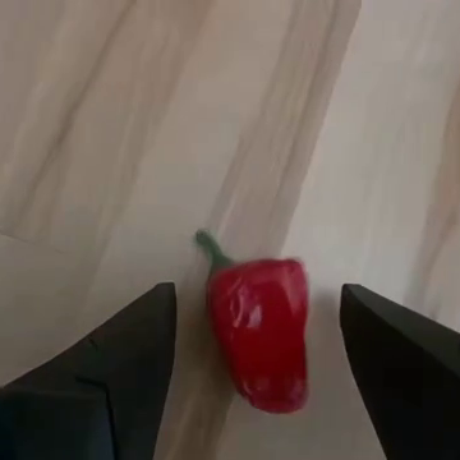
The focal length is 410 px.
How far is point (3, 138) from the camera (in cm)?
12.0
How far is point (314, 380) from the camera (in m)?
0.110
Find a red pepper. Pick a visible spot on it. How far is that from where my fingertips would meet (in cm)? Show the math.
Where the fingertips would meet: at (260, 303), depth ≈ 10.9 cm
Red pepper: at (257, 289), depth ≈ 9.7 cm
Ahead = object depth - fingertip depth = 9.7 - 10.9 = -1.2 cm
Right of the fingertips ≈ -0.2 cm
Down from the fingertips ≈ -0.5 cm
Straight-line distance = sqrt(ahead^2 + right^2 + down^2) = sqrt((-1.2)^2 + (-0.2)^2 + (-0.5)^2) = 1.3 cm
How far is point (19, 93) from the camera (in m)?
0.124
